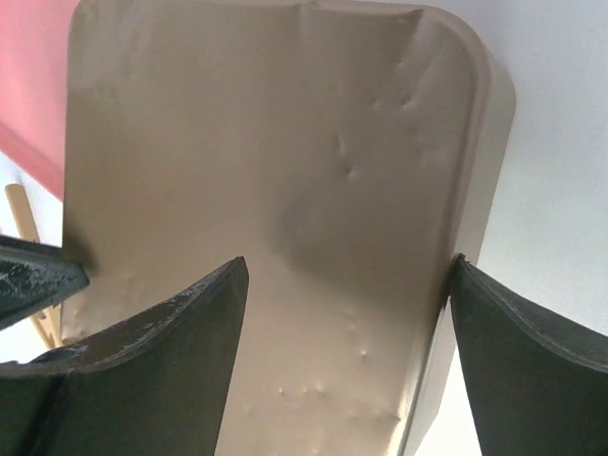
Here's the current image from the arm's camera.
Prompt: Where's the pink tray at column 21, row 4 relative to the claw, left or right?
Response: left

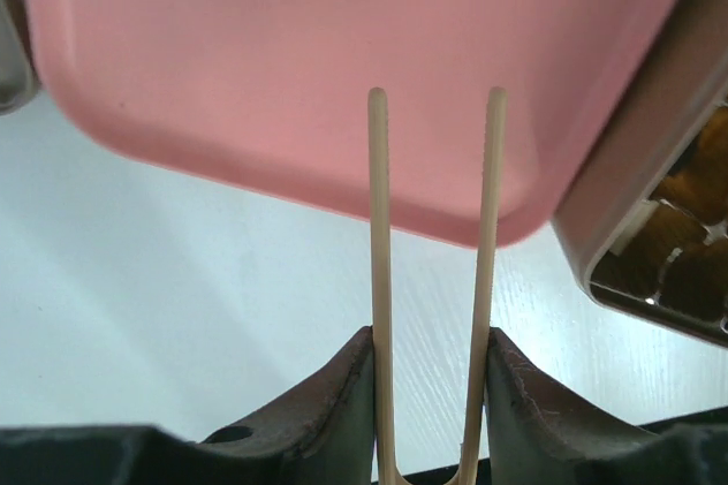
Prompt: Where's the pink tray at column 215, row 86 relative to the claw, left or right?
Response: left

